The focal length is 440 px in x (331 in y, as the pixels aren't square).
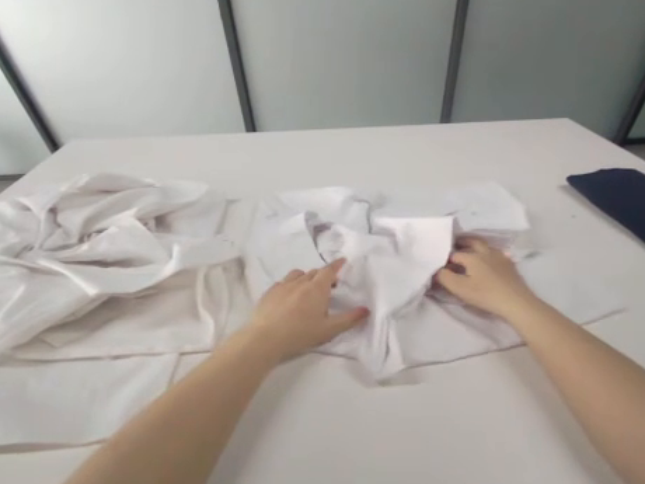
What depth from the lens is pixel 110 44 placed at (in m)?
1.745

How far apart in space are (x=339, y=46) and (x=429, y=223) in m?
1.700

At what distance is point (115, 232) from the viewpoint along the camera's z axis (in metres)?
0.522

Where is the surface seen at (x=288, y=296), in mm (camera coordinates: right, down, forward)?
(-34, 71, 452)

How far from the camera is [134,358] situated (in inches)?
18.53

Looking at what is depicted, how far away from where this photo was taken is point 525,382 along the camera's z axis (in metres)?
0.422

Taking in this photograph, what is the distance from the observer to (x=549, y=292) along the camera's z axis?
20.35 inches

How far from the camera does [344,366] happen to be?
444mm

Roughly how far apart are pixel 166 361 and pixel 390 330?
0.230 meters

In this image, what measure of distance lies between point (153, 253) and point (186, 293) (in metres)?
0.075

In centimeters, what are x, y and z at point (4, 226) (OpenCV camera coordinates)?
(-39.2, -2.7, 55.3)

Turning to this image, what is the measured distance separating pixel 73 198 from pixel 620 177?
0.849 meters

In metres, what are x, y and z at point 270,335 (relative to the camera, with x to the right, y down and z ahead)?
(-0.047, 0.110, 0.416)

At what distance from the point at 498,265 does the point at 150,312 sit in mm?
396

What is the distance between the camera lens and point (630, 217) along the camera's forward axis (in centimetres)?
63.2

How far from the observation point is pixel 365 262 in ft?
1.834

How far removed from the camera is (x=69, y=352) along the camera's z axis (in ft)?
1.558
